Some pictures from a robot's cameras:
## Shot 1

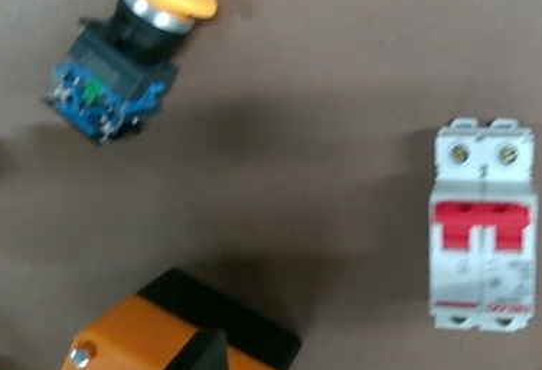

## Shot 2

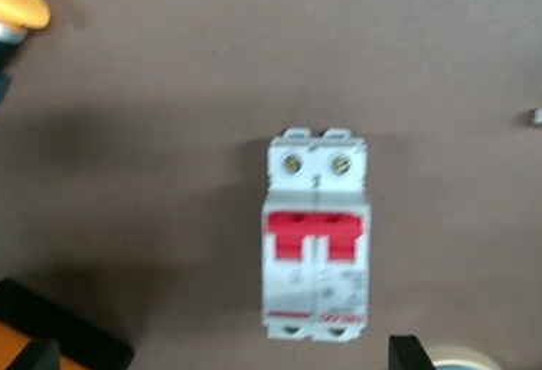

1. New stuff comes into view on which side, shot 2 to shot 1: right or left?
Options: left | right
left
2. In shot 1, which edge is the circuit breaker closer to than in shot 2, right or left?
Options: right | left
right
